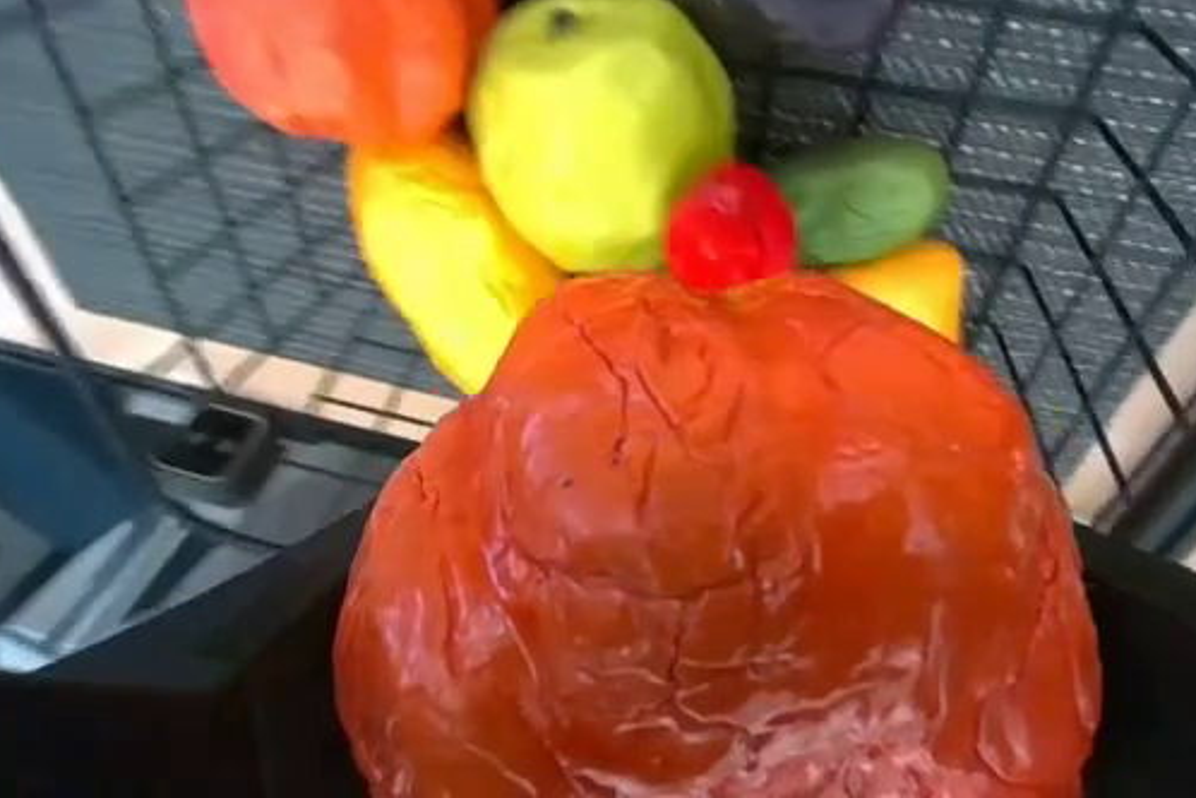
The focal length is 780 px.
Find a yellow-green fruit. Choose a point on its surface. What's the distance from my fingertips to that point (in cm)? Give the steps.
Where the fingertips would meet: at (699, 503), depth ≈ 10.9 cm
Yellow-green fruit: at (601, 90), depth ≈ 18.0 cm
Ahead = object depth - fingertip depth = 18.0 - 10.9 = 7.1 cm
Right of the fingertips ≈ -1.6 cm
Down from the fingertips ≈ -8.3 cm
Total distance = √(ahead² + right² + down²) = √(7.1² + (-1.6)² + (-8.3)²) = 11.0 cm
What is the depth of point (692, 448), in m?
0.067
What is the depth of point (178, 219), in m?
0.343
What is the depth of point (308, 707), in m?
0.069
